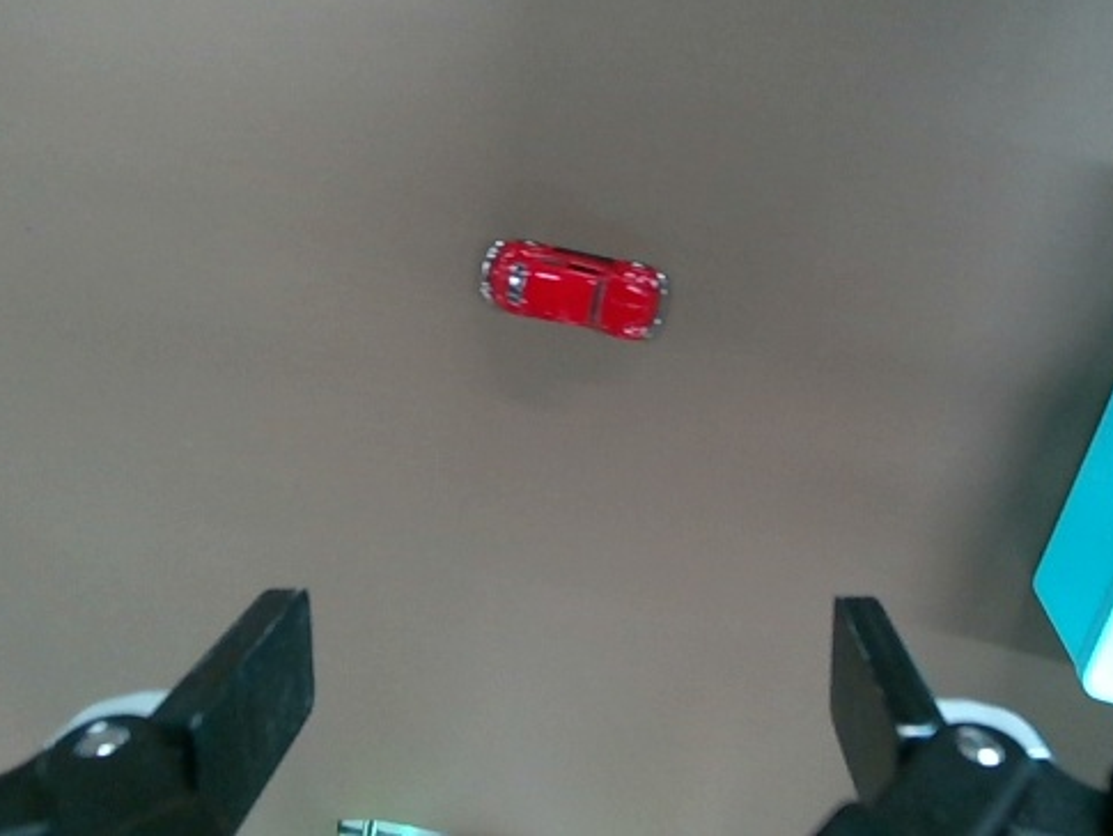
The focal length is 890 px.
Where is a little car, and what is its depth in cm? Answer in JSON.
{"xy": [616, 297], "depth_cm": 51.9}
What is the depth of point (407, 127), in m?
0.543
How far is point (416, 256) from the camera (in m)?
0.561
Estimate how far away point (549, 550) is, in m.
0.605
